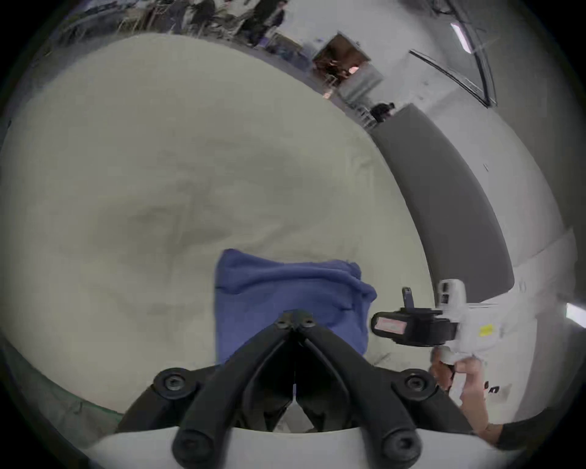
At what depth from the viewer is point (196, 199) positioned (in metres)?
0.213

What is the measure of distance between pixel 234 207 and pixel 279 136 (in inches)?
10.28

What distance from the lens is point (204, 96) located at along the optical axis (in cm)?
29.9

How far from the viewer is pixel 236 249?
0.221 m

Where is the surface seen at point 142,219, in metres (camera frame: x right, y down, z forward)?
(-0.182, -0.018, 0.158)

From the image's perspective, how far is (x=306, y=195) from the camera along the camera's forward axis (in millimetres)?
355

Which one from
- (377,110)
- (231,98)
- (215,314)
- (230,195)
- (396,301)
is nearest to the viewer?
(215,314)

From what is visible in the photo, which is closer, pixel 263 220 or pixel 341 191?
pixel 263 220

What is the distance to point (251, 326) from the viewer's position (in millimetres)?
184

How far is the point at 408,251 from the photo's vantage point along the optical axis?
638 mm

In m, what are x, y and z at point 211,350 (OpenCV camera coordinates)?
(-0.090, 0.128, 0.151)

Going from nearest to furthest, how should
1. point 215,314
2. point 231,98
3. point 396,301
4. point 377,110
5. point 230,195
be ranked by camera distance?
point 215,314, point 230,195, point 231,98, point 396,301, point 377,110

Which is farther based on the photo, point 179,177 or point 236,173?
point 236,173

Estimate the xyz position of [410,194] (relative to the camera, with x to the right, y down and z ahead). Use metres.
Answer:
(0.755, -0.262, 0.945)

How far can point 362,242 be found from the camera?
16.40 inches

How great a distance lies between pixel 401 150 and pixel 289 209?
1.203 m

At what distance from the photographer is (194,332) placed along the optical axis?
15.0cm

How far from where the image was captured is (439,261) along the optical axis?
735 millimetres

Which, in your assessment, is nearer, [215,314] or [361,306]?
[215,314]

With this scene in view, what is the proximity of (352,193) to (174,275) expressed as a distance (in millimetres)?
483

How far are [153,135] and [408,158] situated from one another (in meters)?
1.338

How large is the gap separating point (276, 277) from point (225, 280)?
6.9 cm

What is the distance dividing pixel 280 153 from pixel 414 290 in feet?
2.164
